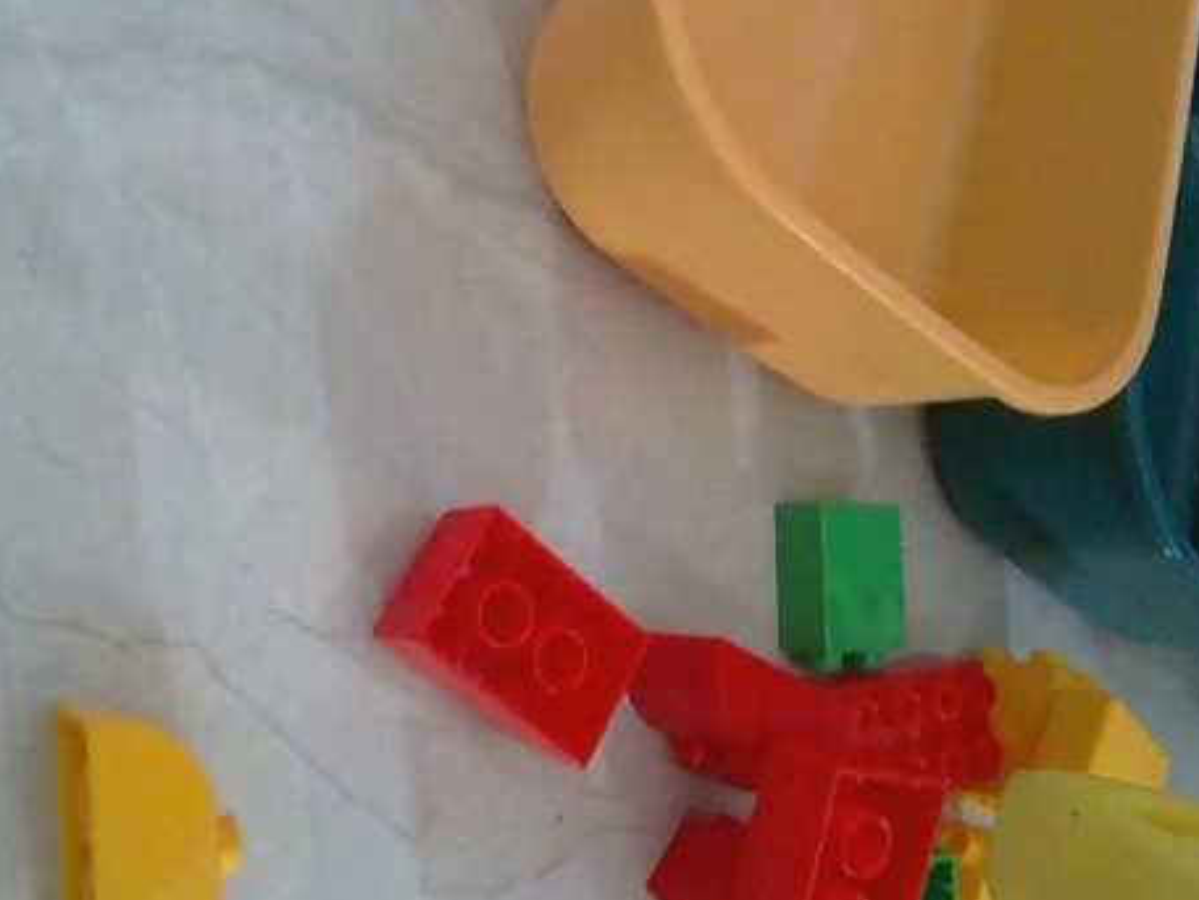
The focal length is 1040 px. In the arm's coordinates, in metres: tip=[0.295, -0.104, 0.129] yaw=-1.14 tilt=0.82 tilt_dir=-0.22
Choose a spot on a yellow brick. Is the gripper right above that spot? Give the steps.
Yellow brick: at (143, 885)
Going straight down, the gripper lands at: (185, 742)
Gap right in the picture ≈ -0.005 m
Gap up in the picture ≈ -0.021 m
Picture right, in the arm's axes = (cos(yaw), sin(yaw)) = (cos(-1.14), sin(-1.14)) = (0.418, -0.909)
Picture up, in the arm's axes = (-sin(yaw), cos(yaw)) = (0.909, 0.418)
Move = gap right * picture right + gap up * picture up = -0.005 * (0.418, -0.909) + (-0.021) * (0.909, 0.418) = (-0.021, -0.004) m
Goal = tip + move = (0.295, -0.104) + (-0.021, -0.004) = (0.274, -0.108) m
Length of the move = sqrt((-0.021)^2 + (-0.004)^2) = 0.021 m
Lined up (within 0.02 m)? 0.021 >= 0.02, so no
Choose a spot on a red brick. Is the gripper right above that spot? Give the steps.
Red brick: at (511, 627)
Going straight down, the gripper lands at: (185, 742)
Gap right in the picture ≈ 0.067 m
Gap up in the picture ≈ 0.017 m
Picture right, in the arm's axes = (cos(yaw), sin(yaw)) = (cos(-1.14), sin(-1.14)) = (0.418, -0.909)
Picture up, in the arm's axes = (-sin(yaw), cos(yaw)) = (0.909, 0.418)
Move = gap right * picture right + gap up * picture up = 0.067 * (0.418, -0.909) + 0.017 * (0.909, 0.418) = (0.043, -0.054) m
Goal = tip + move = (0.295, -0.104) + (0.043, -0.054) = (0.338, -0.158) m
Length of the move = sqrt(0.043^2 + (-0.054)^2) = 0.069 m
Lined up (within 0.02 m)? 0.069 >= 0.02, so no
